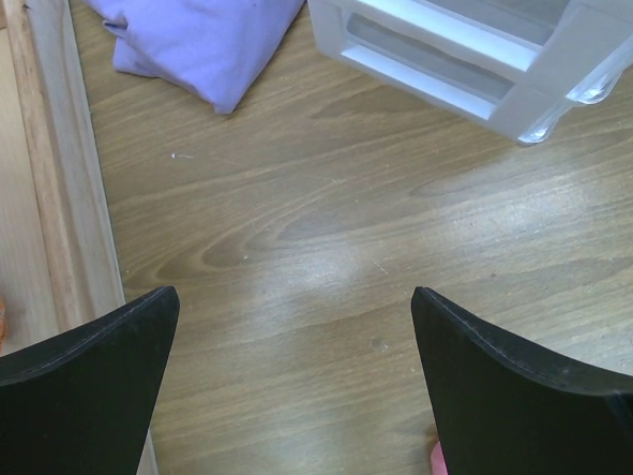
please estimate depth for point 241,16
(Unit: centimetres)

27.7 centimetres or so.

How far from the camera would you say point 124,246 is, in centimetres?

It's roughly 30.8 centimetres from the lens.

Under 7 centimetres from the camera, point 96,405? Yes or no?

no

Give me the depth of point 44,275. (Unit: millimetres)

Somewhere near 306 millimetres.

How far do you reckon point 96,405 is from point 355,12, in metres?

0.229 metres or so.

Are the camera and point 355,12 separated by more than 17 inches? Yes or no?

no

